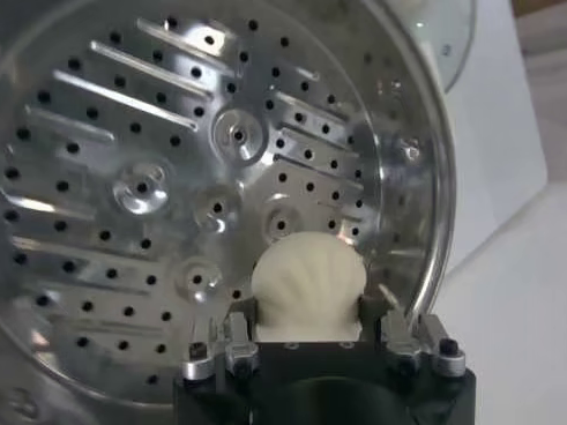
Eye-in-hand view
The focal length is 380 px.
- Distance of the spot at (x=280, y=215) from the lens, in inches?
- 11.2 in.
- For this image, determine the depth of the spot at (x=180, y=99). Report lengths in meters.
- 0.243 m.
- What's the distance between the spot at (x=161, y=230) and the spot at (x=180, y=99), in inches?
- 3.3 in.
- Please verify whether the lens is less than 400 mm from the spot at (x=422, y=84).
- Yes.
